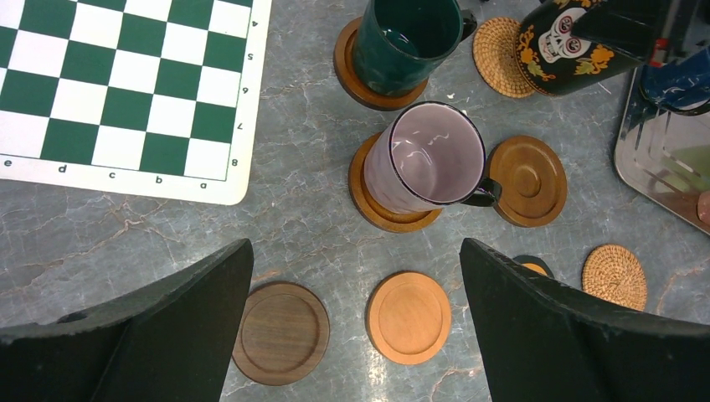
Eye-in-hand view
1. Does the dark brown coaster @ [380, 102] lie closer than 0.67 meters to the tips of the claw?
(A) Yes
(B) No
(A) Yes
2. What about the woven coaster @ [612, 274], within 1 meter of the jaw tips?
(A) No
(B) Yes
(B) Yes
3. Compute the depth of the orange coaster @ [526, 167] in camera coordinates.
(A) 0.430 meters
(B) 0.944 meters
(C) 2.070 meters
(D) 4.539 meters
(A) 0.430 meters
4. Does the orange coaster @ [526, 167] lie left or right of the jaws?
(A) right
(B) left
(A) right
